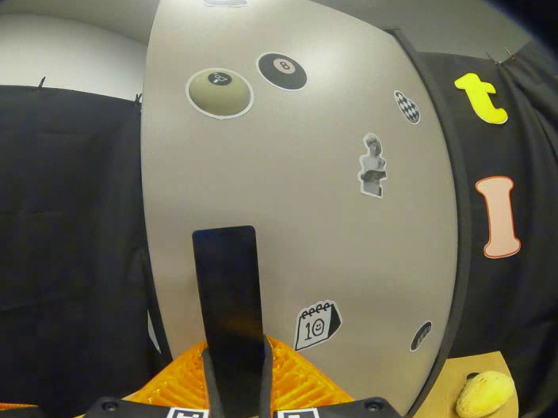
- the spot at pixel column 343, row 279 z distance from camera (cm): 18.2
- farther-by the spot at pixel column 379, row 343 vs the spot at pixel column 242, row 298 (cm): 10.0
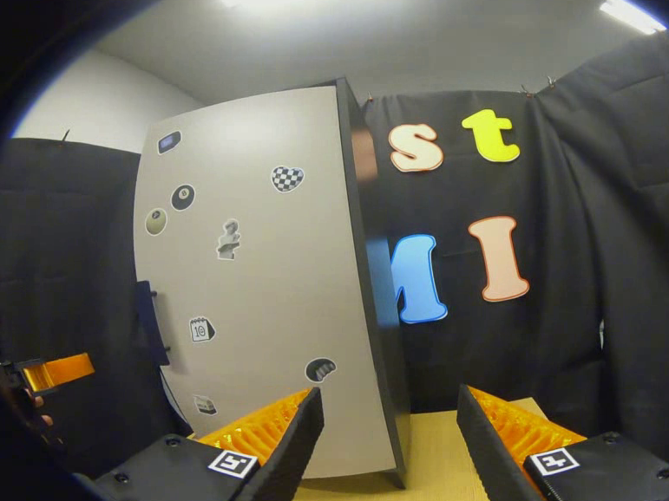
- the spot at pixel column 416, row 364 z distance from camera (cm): 78.8
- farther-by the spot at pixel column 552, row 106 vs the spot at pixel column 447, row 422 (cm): 13.1
